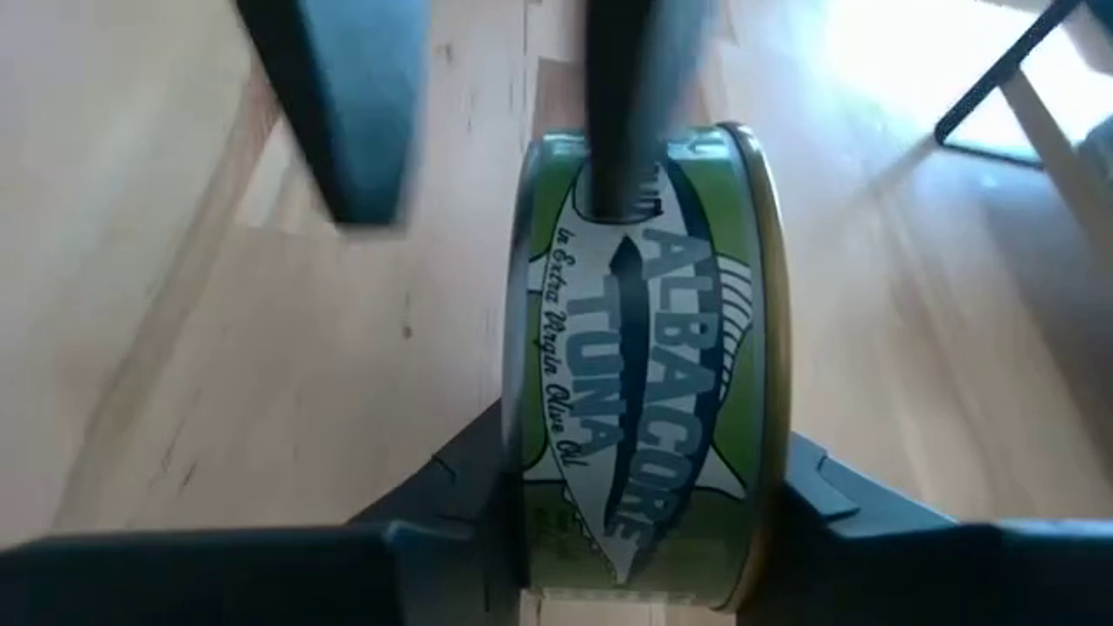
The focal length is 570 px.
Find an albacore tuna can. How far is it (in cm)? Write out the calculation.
Pixel: (647, 392)
Edges: (505, 366), (788, 366)
Apparent span = 788 - 505 = 283 px
Actual span ≈ 3.5 cm
Depth = focal length * actual span / apparent span = 570 * 3.5 / 283 = 7.0 cm
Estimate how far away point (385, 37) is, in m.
0.075
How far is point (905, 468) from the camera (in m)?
0.180
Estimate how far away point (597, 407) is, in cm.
6.9
